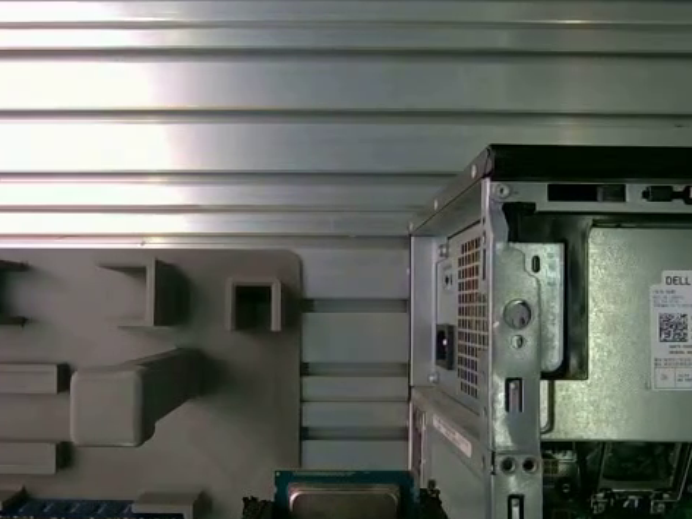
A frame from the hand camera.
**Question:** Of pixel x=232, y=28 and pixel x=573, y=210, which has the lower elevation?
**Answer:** Pixel x=232, y=28 is lower.

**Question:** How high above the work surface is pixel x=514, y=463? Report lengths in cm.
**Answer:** Its height is 16.9 centimeters.

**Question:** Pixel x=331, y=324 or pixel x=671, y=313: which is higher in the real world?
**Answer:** Pixel x=671, y=313 is higher.

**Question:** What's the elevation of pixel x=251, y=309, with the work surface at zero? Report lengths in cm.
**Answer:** Its height is 1.5 centimeters.

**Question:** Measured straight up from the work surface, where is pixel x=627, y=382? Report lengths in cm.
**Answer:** It's 15.4 centimeters up.

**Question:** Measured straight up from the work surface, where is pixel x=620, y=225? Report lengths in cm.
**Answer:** It's 15.6 centimeters up.

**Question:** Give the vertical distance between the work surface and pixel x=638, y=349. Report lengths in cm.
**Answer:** It's 15.4 centimeters up.

